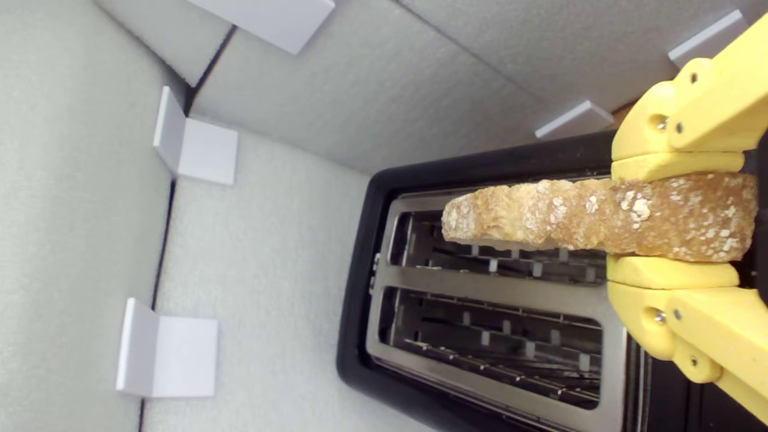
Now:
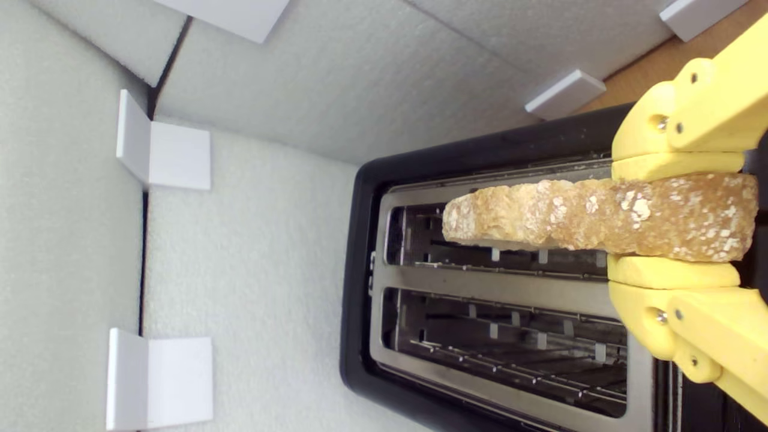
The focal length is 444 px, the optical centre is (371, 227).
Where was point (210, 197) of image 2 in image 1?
[232, 192]
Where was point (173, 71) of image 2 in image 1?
[212, 74]
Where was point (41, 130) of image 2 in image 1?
[89, 112]
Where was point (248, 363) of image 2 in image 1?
[251, 349]
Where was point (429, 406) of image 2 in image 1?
[418, 404]
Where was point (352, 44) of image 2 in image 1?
[376, 61]
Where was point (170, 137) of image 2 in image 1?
[202, 133]
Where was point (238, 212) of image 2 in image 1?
[257, 207]
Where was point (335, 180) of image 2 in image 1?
[348, 187]
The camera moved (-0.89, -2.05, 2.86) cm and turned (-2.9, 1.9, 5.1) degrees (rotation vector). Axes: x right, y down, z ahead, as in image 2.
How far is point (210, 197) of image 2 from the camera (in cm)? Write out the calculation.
In image 1: (232, 192)
Lens distortion: small
Corrected for the turn = (232, 192) rotated by (2.9, -1.9, -5.1) degrees = (211, 182)
Shift in y = 182 - 197 = -15 px
Pixels from centre = 182 - 227 = -45 px
Depth = (focal length * move down - pixels from centre * move ahead) / shift = (444 * (-2.05) - (-45) * 2.86) / (-15) = (-910.2 - (-128.7)) / (-15) = -781.5 / (-15) = 52.1 cm
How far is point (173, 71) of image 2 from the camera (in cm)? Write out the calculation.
In image 1: (212, 74)
Lens distortion: small
Corrected for the turn = (212, 74) rotated by (2.9, -1.9, -5.1) degrees = (178, 62)
Shift in y = 62 - 71 = -9 px, too small to triangulate
Depth by eye ~ 46.1 cm
